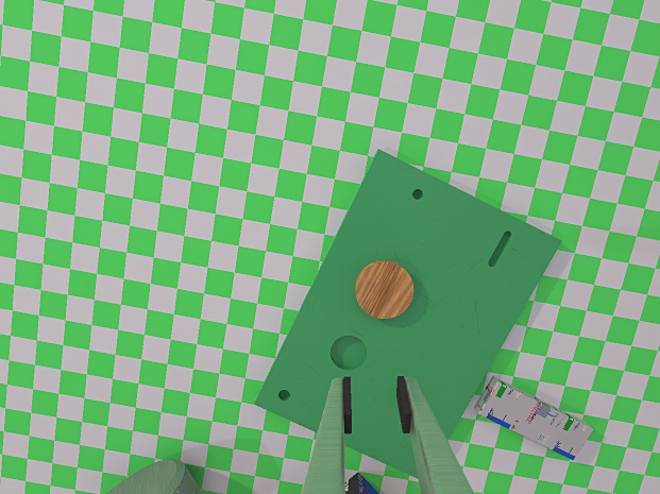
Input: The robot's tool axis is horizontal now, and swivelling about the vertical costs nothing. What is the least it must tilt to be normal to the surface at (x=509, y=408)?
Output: Around 90 degrees
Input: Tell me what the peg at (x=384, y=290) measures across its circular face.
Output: Around 0.04 m
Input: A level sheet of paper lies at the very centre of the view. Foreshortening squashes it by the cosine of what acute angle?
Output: Around 8 degrees
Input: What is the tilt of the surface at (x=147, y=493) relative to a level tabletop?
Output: Around 90 degrees
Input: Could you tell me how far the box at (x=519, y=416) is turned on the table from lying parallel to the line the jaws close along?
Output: Around 28 degrees
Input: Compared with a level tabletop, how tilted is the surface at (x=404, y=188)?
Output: Around 0 degrees
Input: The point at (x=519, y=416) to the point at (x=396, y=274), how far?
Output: Around 0.14 m
